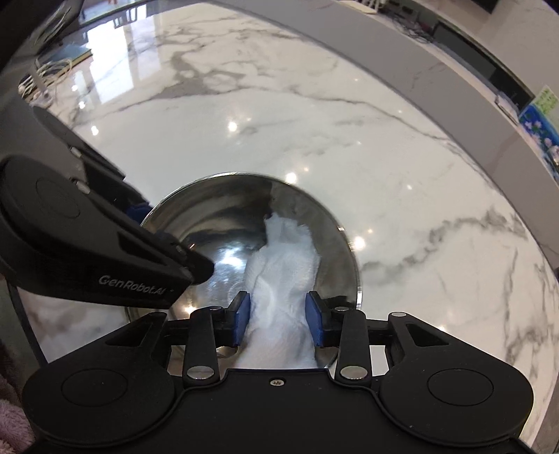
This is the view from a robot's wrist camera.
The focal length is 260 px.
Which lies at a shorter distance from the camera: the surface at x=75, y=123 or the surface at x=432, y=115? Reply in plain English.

The surface at x=75, y=123 is closer to the camera.

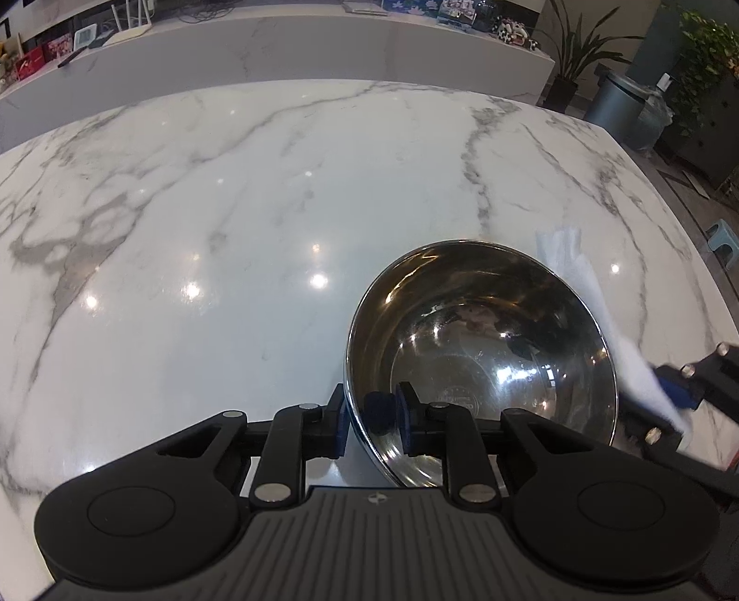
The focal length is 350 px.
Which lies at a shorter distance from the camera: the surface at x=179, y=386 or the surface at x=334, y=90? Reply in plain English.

The surface at x=179, y=386 is closer to the camera.

